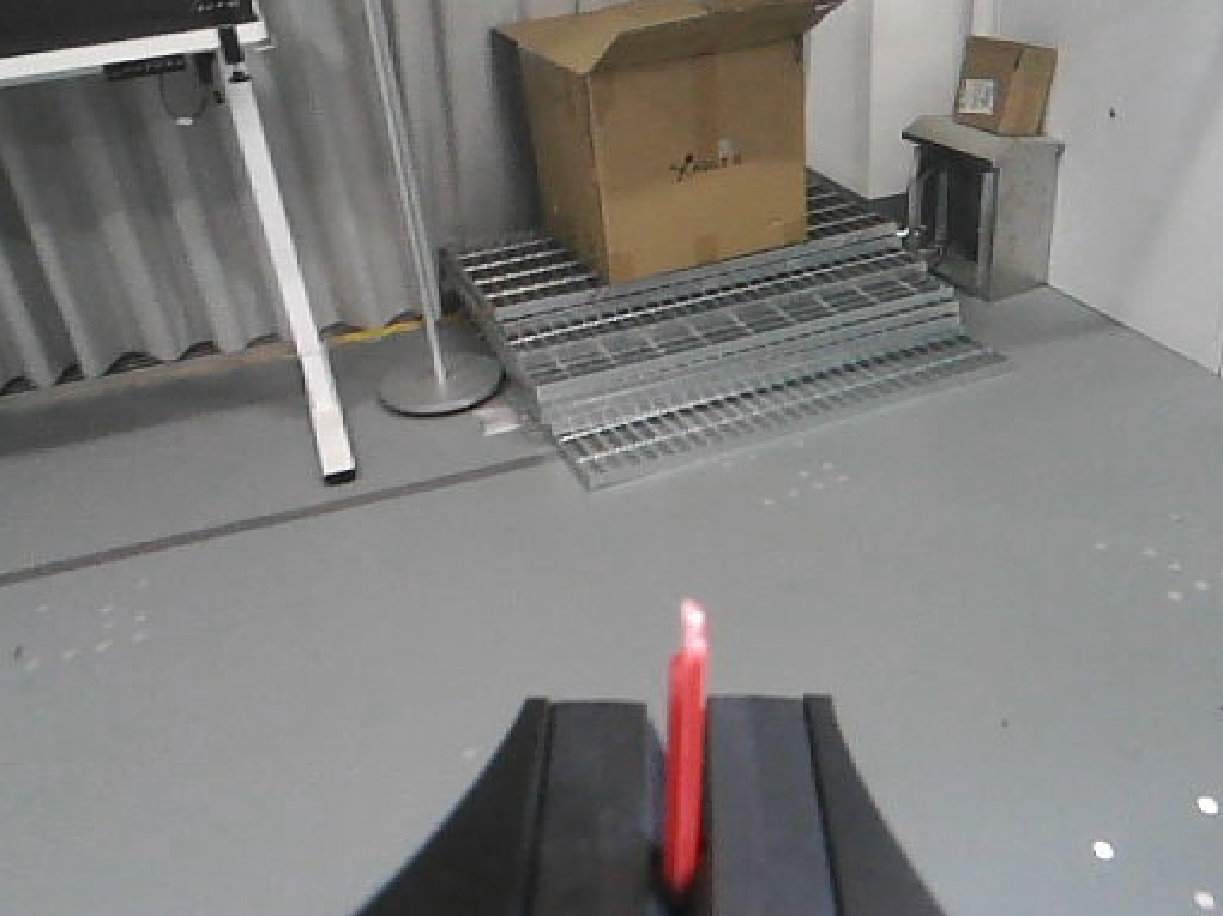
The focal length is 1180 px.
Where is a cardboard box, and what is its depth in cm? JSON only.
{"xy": [663, 99], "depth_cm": 233.3}
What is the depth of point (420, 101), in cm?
274.5
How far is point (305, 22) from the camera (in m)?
2.52
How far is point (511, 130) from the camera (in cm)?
287.7
